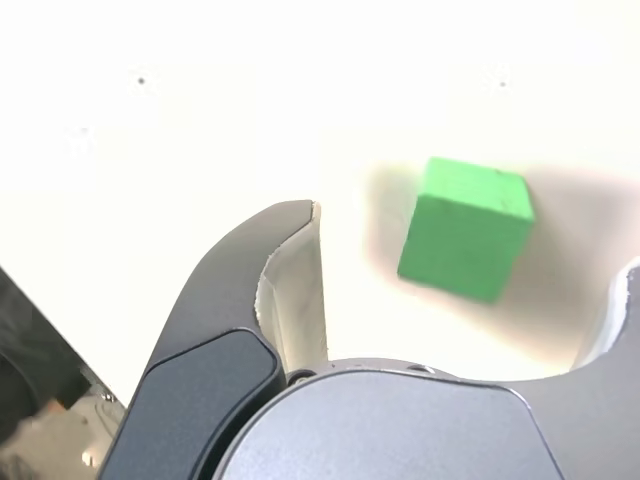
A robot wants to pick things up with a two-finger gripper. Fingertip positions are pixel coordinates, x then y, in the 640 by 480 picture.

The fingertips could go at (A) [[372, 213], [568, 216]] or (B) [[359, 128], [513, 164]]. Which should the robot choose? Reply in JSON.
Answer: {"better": "A", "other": "finger_hits_object"}

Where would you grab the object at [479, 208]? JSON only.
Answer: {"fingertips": [[391, 195], [538, 235]]}

